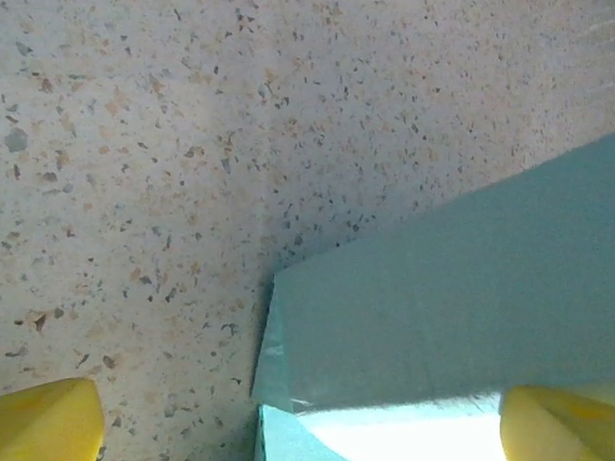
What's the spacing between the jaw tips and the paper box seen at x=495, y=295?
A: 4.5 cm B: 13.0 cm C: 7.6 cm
A: 4.5 cm
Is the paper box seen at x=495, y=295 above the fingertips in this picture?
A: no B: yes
B: yes
